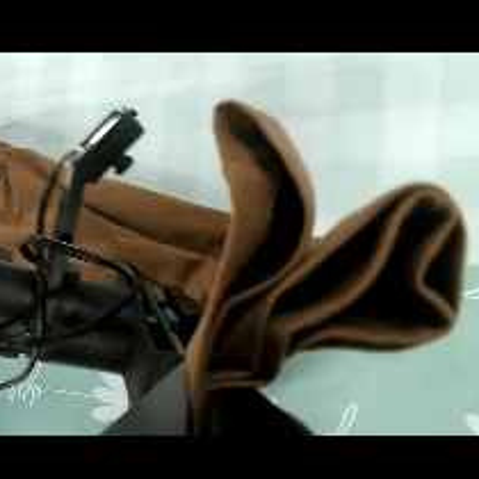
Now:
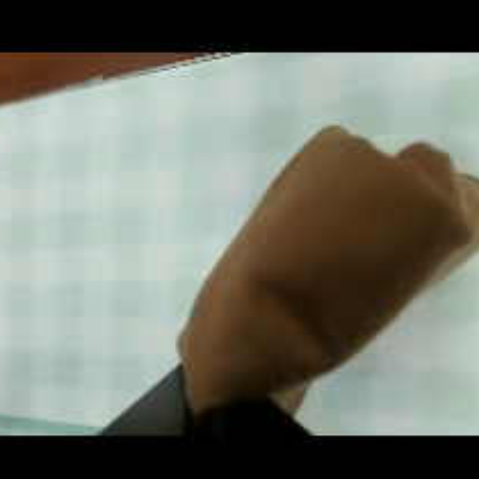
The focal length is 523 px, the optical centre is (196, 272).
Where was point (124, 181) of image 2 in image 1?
out of view
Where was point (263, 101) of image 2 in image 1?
out of view
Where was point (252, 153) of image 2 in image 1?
out of view
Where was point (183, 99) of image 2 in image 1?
out of view
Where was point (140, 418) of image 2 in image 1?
on the gripper
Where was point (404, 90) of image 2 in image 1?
out of view
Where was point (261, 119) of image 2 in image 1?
out of view
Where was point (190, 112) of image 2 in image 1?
out of view
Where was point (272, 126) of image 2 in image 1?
out of view
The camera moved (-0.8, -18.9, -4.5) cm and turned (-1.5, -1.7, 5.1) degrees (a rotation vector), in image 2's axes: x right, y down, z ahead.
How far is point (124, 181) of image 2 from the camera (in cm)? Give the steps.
Match in image 1: out of view, so can't triangulate
Depth by eye ≈ 55.5 cm
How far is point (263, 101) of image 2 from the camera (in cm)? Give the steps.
Match in image 1: out of view, so can't triangulate
Depth by eye ≈ 48.3 cm
